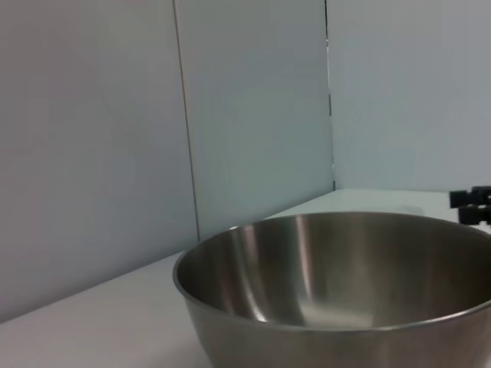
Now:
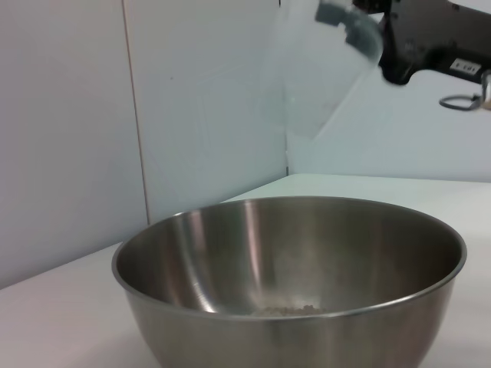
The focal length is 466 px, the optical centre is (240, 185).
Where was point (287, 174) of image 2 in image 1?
[334, 188]
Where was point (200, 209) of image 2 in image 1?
[253, 224]
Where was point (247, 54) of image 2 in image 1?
[295, 71]
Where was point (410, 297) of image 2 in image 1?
[465, 312]
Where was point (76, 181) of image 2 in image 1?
[134, 195]
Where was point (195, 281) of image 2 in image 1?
[249, 292]
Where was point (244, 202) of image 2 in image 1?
[295, 217]
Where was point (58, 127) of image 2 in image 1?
[119, 145]
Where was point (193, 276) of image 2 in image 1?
[247, 287]
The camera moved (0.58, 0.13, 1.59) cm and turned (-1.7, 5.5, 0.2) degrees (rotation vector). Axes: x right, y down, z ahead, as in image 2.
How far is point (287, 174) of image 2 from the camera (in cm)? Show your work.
Same point in image 1: (334, 188)
Lens distortion: small
Without the rotation = (334, 188) rotated by (1.7, -5.5, -0.2) degrees = (288, 174)
Shift in x = 288 - 287 = 1 px, too small to triangulate
Estimated depth ≈ 101.0 cm
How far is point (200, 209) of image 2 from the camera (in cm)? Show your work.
Same point in image 1: (253, 224)
Lens distortion: small
Without the rotation = (253, 224) rotated by (1.7, -5.5, -0.2) degrees = (208, 210)
Shift in x = 208 - 200 = 8 px, too small to triangulate
Estimated depth ≈ 39.0 cm
